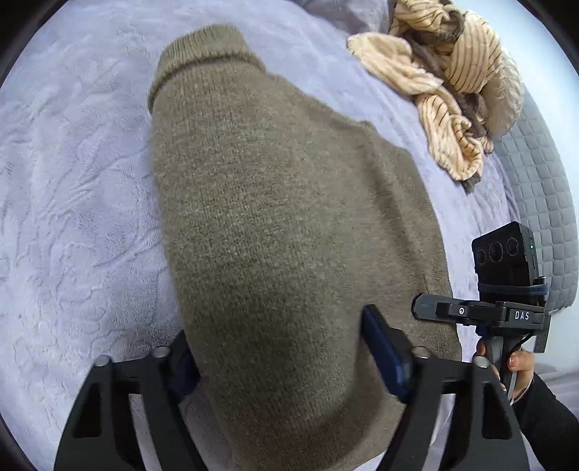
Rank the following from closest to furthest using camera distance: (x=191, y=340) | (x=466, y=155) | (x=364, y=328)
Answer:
1. (x=191, y=340)
2. (x=364, y=328)
3. (x=466, y=155)

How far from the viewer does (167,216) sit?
0.226ft

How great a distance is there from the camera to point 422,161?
266mm

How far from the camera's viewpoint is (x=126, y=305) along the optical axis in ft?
0.246

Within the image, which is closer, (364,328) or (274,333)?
(274,333)

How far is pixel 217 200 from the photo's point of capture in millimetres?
69

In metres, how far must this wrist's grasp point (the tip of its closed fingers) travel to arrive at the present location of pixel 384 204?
0.100

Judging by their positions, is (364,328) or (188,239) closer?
(188,239)

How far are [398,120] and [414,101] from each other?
7.06 inches

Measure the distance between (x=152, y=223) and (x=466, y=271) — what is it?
465 millimetres

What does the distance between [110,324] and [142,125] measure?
0.101 meters

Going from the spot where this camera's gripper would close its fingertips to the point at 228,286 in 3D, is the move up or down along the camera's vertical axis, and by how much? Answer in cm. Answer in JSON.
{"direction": "up", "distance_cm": 2.2}

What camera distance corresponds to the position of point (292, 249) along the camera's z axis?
7.7cm

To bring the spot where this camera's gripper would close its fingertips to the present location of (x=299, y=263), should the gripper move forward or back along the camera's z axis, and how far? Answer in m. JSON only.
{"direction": "back", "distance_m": 0.053}

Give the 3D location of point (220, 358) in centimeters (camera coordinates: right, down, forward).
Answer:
(-2.4, 3.8, 6.5)

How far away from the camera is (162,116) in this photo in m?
0.065

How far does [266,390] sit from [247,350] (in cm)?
1.8

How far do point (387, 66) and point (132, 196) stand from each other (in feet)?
1.447

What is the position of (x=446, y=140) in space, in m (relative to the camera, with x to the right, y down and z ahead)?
(0.303, -0.206, 0.317)

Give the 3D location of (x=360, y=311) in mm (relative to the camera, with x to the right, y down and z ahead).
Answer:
(34, 32, 103)

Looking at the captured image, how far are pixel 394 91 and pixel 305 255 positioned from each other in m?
0.402

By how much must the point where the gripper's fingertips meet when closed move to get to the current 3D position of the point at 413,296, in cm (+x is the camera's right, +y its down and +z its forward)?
(8.9, 0.2, 1.1)

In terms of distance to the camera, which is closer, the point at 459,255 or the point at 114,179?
the point at 114,179

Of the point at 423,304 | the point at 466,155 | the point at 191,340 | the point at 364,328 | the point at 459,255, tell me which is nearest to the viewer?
the point at 191,340

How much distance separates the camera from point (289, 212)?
7.9 cm

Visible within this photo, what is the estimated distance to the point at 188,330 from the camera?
0.066m

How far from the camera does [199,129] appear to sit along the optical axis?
67mm
